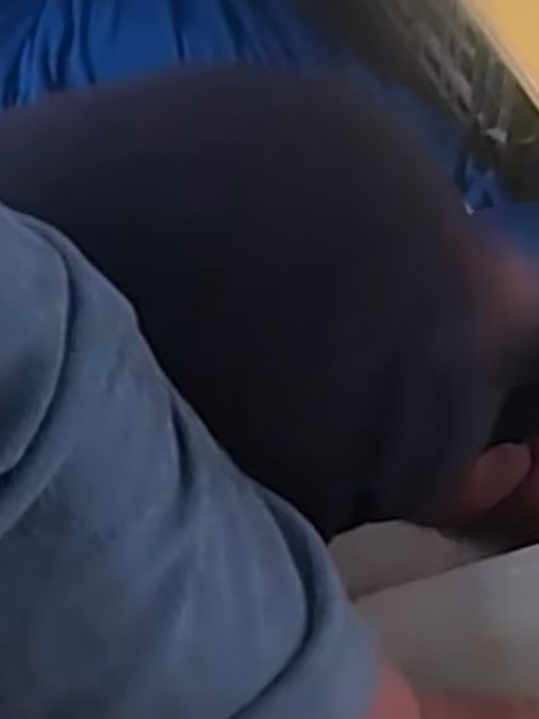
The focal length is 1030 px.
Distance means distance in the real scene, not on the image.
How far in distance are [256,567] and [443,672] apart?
0.550 feet

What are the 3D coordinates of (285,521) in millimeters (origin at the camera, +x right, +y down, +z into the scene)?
(6, 49, 319)

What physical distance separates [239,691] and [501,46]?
0.393 meters

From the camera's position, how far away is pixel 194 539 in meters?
0.272

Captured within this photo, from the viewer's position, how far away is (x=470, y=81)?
678 mm

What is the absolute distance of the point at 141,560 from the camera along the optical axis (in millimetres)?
260

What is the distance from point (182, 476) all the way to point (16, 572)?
0.147 feet

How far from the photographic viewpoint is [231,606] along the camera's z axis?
286 mm

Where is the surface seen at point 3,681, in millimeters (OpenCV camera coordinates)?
(-66, 81, 276)

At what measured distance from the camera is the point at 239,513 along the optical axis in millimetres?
296

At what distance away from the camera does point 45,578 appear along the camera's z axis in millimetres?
256

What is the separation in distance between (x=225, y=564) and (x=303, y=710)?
0.192 ft

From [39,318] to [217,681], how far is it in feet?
0.408

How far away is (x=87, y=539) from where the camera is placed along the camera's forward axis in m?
0.252

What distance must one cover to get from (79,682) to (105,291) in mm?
101

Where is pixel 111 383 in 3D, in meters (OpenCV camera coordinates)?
(-0.036, 0.005, 0.246)

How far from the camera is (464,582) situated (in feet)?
1.441

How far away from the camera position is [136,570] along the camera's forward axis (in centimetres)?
26.1
